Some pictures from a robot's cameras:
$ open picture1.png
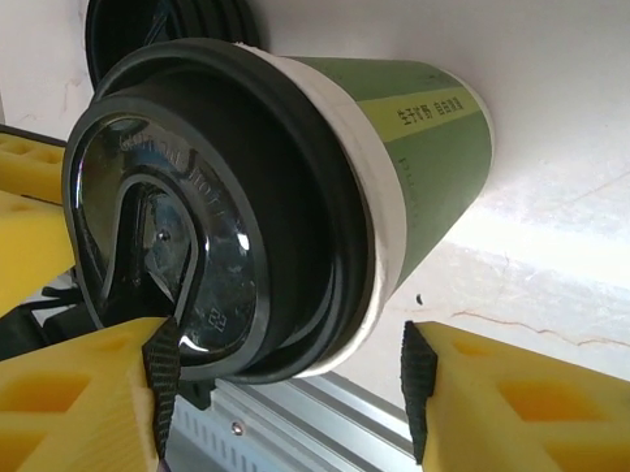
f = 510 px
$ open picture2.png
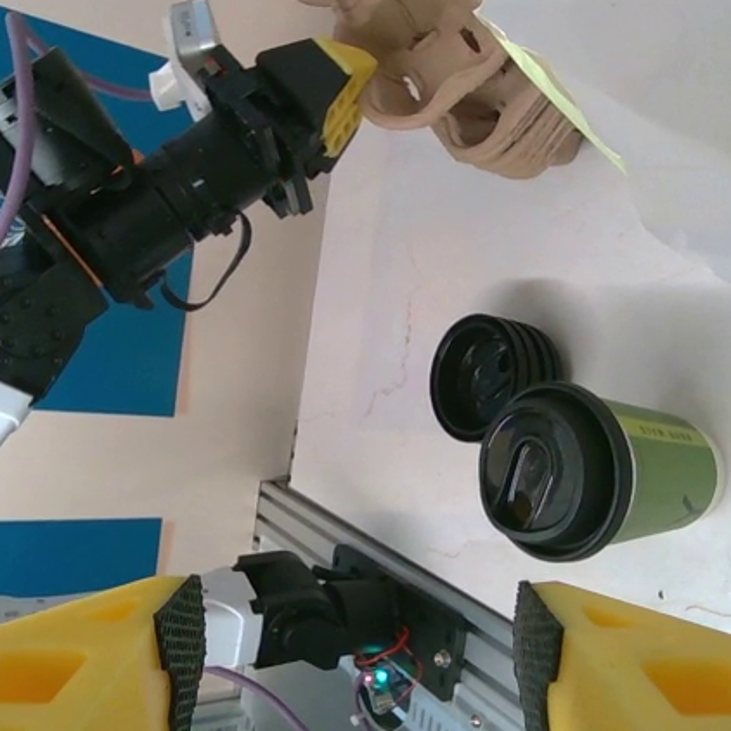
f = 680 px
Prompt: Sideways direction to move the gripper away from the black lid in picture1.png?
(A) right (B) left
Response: A

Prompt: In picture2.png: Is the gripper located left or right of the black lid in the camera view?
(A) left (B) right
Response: A

